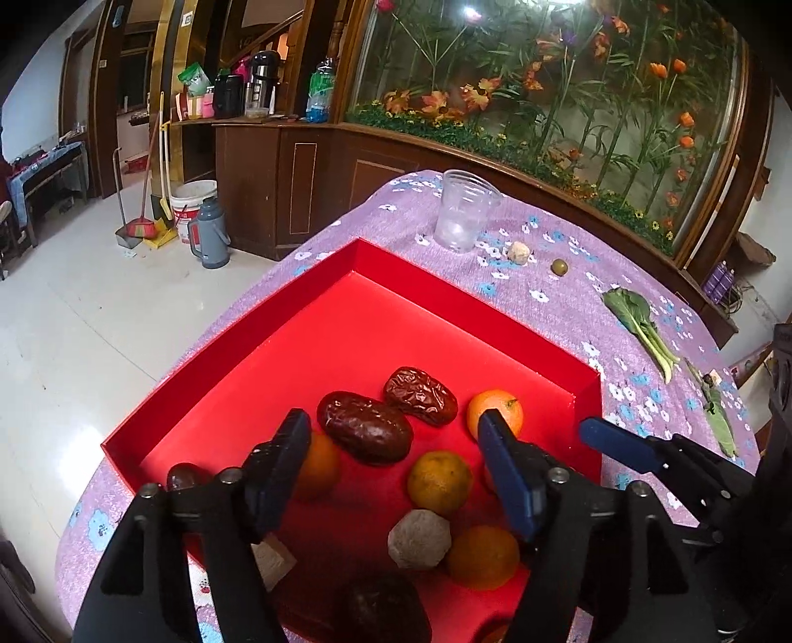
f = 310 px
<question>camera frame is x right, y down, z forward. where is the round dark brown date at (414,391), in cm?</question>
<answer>(1.0, 3.2, 16.5)</answer>
